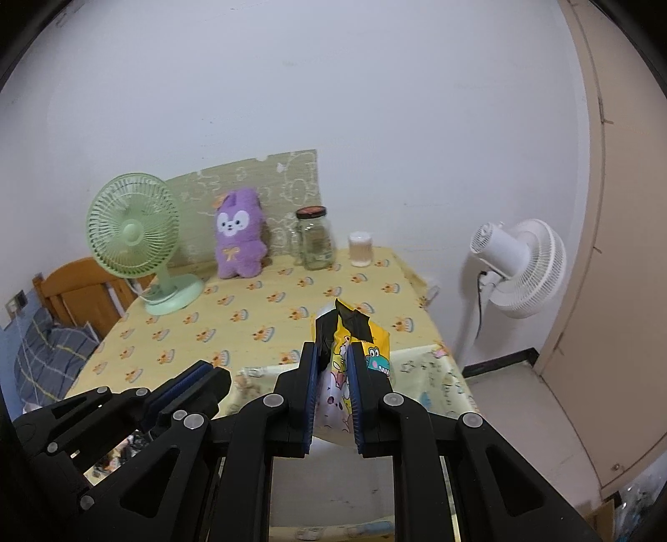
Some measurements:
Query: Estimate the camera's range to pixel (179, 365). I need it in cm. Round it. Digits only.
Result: 36
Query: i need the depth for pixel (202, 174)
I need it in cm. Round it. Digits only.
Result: 58
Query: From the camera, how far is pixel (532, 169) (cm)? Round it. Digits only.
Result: 59
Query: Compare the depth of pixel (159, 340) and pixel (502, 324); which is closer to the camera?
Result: pixel (159, 340)
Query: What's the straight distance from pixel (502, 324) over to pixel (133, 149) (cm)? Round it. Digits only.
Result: 149
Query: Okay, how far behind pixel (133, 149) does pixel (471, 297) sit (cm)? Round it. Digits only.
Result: 31
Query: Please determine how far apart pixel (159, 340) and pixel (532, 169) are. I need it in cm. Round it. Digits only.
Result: 113
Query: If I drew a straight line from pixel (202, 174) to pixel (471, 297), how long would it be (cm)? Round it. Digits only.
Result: 94
